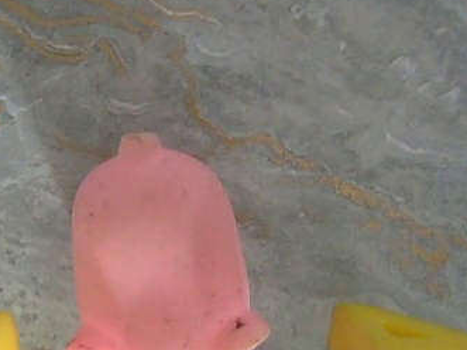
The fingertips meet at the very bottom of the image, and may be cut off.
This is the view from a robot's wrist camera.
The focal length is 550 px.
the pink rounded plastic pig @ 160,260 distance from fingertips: 1.5 centimetres.
